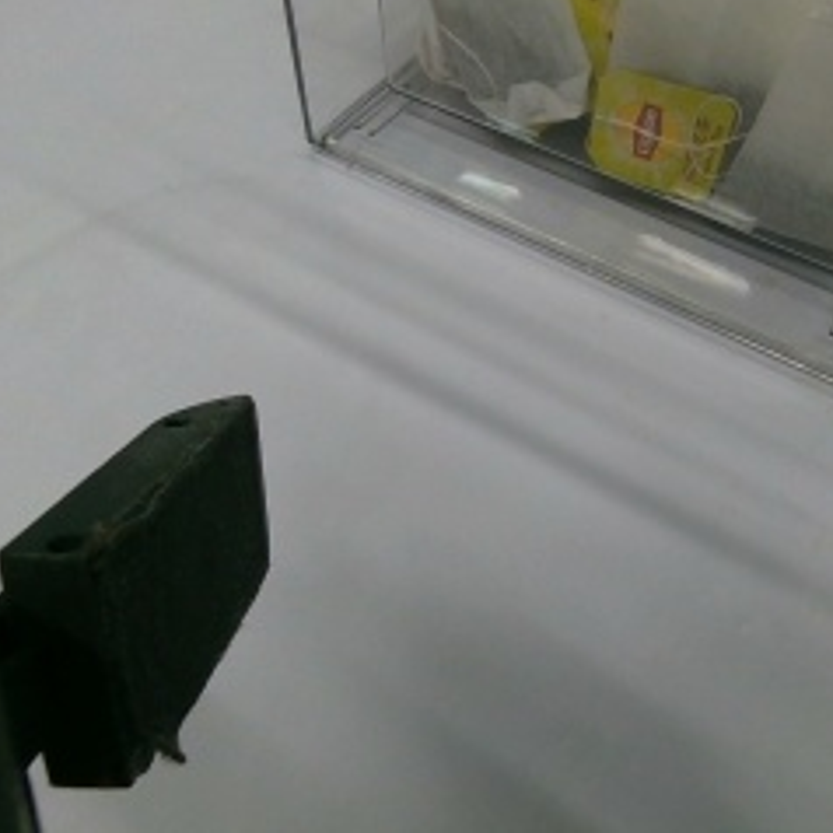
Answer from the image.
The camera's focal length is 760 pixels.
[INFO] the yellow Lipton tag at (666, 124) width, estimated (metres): 0.031
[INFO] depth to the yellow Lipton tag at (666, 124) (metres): 0.173
